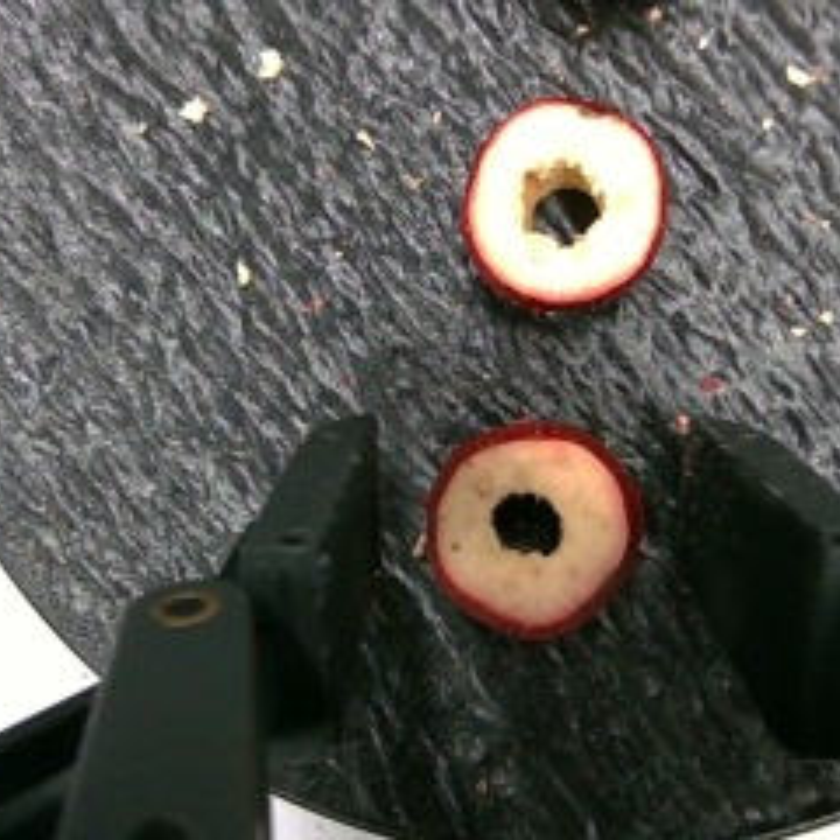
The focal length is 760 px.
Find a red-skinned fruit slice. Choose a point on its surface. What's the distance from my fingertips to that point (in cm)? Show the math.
Where the fingertips would meet: at (523, 477), depth ≈ 11.2 cm
Red-skinned fruit slice: at (533, 498), depth ≈ 10.5 cm
Forward = object depth − fingertip depth = 10.5 − 11.2 = -0.7 cm
Right of the fingertips ≈ 0.1 cm
Down from the fingertips ≈ 0.2 cm
Distance = √(forward² + right² + down²) = √((-0.7)² + 0.1² + 0.2²) = 0.7 cm
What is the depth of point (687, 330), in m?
0.118
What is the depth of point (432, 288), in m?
0.123
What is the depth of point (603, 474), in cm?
10.2
